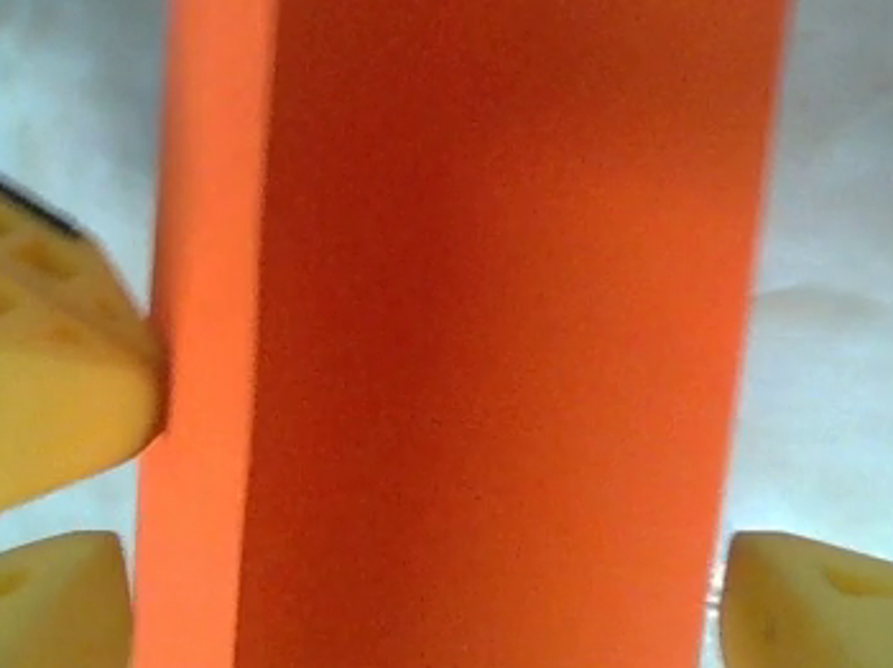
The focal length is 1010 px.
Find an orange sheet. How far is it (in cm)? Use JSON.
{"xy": [468, 105], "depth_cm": 17.7}
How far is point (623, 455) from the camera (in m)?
0.16
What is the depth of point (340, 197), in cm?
19.4
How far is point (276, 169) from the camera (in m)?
0.20
